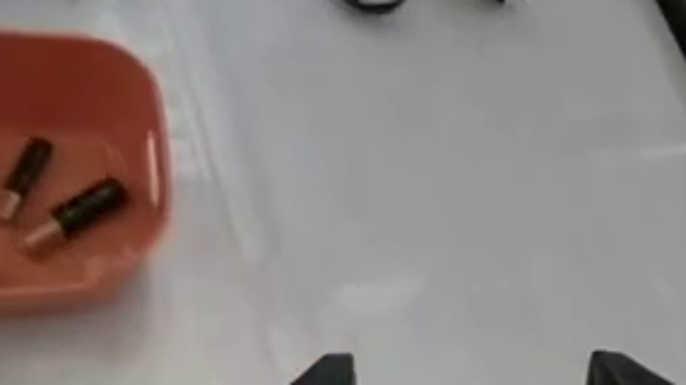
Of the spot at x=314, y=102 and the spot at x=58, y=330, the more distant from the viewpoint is the spot at x=314, y=102.
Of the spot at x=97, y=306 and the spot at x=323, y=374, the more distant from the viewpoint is the spot at x=97, y=306.
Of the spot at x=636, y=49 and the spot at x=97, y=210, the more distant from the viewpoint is the spot at x=636, y=49.
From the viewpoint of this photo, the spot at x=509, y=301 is 389 millimeters away.
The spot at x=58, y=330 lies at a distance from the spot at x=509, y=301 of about 208 millimeters.
